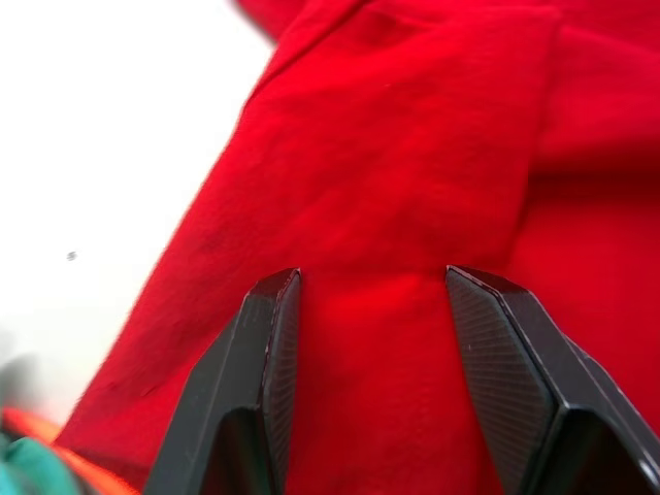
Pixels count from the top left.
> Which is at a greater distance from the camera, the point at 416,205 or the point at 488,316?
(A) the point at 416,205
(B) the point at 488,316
A
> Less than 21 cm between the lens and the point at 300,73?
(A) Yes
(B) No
A
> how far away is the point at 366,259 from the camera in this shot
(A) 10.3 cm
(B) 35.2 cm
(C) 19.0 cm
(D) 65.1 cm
A
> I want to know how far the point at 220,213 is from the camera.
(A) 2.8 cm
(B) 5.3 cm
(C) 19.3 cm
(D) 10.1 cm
D
